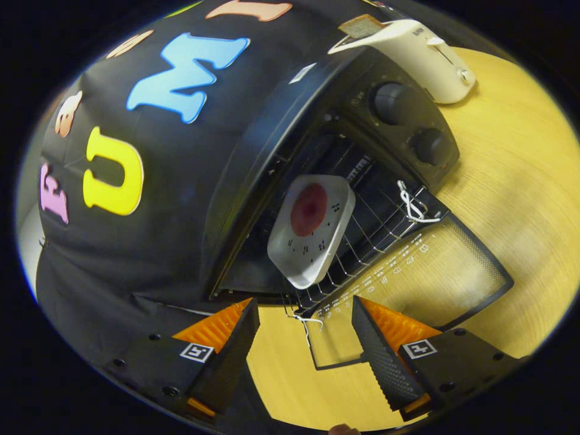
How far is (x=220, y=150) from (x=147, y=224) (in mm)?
390

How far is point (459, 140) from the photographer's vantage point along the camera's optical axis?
15.4 centimetres

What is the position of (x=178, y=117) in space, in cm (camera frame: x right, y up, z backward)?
(-32.5, 32.3, -40.9)

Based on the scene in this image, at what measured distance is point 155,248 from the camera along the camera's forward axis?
0.599m

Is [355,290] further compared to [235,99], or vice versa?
[235,99]

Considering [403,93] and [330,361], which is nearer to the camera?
[403,93]

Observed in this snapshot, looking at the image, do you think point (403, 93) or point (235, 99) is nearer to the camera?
point (403, 93)

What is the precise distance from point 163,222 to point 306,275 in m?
0.570

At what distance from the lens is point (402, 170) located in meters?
0.144

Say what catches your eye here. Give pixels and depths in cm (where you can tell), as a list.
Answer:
- white pop-up toaster (429, 54)
- white square plate (332, 235): 21.6 cm
- black toaster oven (399, 121): 10.3 cm

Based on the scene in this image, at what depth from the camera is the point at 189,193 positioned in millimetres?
544

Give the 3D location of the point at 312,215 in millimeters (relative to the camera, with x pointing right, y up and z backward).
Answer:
(30, 3, -262)

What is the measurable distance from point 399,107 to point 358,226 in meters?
0.173

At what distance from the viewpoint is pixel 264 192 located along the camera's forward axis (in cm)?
13.9

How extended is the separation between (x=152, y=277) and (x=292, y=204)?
0.768m

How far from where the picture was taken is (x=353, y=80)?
0.087 meters

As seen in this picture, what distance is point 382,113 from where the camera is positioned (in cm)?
10.1

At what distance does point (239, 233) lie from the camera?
16.0cm
